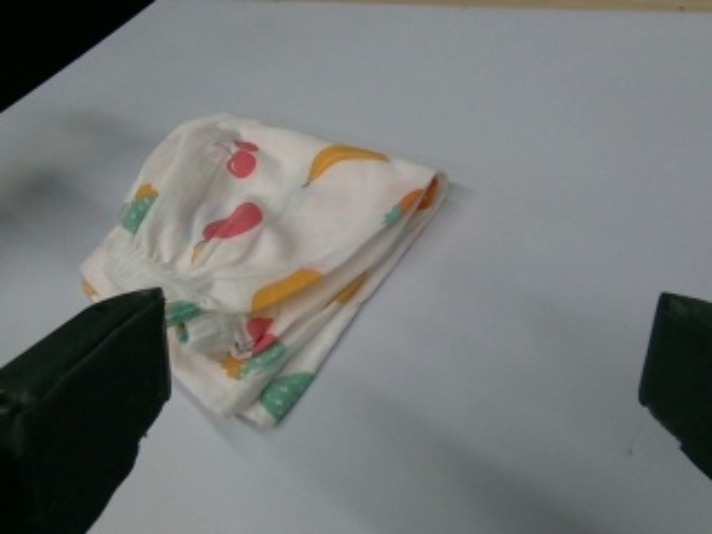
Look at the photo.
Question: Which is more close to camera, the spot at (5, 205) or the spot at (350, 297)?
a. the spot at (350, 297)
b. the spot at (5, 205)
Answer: a

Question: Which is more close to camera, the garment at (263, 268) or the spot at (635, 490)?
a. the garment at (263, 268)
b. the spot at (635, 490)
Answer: b

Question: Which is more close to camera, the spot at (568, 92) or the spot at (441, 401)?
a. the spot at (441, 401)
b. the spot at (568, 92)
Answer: a

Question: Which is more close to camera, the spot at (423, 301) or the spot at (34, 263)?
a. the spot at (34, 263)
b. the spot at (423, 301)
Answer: b

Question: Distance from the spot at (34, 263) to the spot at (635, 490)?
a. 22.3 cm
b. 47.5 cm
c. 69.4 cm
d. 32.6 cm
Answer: d

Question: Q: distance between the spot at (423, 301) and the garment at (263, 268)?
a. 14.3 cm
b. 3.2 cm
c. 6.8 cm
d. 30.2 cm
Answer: c

